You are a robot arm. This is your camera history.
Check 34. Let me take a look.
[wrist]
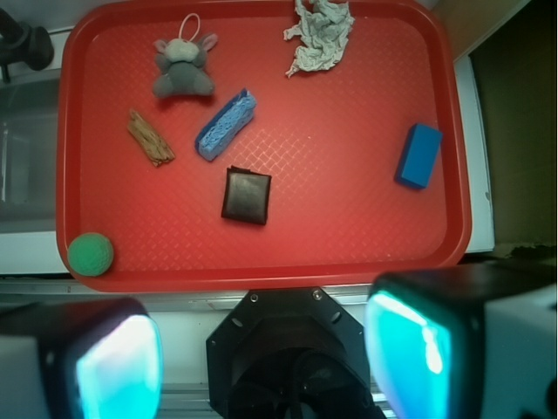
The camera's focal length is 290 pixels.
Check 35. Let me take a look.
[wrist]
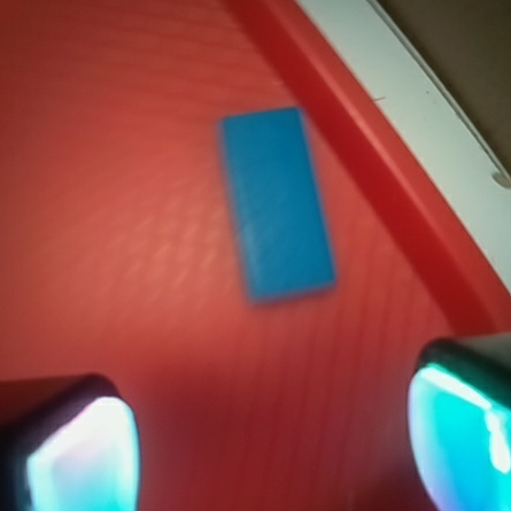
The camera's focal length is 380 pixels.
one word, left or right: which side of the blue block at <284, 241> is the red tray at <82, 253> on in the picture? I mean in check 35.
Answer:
Left
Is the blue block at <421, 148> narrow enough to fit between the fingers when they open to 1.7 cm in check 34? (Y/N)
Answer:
N
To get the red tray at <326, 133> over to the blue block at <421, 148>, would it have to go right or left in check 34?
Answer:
Right
